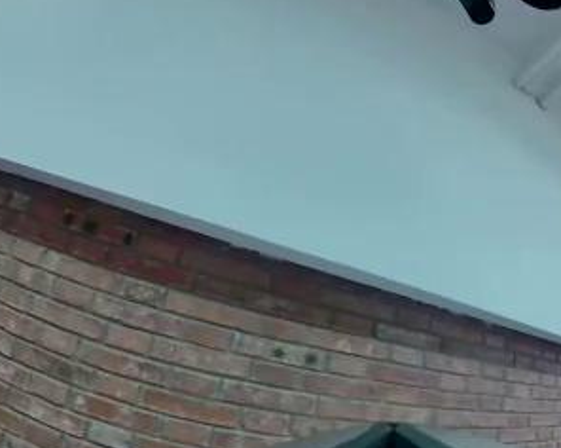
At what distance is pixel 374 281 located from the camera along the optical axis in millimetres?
681

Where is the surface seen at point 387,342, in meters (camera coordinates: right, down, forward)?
(0.281, 0.326, 0.709)

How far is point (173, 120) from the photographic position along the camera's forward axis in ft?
2.44

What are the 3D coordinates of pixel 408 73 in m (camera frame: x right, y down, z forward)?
(0.425, -0.585, 0.978)

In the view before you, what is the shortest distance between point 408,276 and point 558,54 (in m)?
1.45

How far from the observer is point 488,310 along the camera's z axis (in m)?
0.64

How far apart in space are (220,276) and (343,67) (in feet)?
2.43

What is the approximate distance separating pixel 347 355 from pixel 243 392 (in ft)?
0.91

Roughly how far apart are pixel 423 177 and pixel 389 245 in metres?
0.27

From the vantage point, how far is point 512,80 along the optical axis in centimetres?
119.8

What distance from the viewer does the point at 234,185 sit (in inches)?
27.26

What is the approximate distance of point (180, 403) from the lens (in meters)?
0.61

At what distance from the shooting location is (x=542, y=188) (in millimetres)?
899

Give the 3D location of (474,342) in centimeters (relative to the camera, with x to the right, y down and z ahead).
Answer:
(61.3, 37.8, 72.6)

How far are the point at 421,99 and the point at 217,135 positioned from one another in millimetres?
694

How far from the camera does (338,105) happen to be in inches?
33.12

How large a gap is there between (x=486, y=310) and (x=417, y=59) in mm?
1004

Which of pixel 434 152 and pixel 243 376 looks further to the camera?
pixel 434 152

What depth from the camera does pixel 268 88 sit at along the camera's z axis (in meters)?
0.83

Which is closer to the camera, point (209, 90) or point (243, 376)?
point (243, 376)
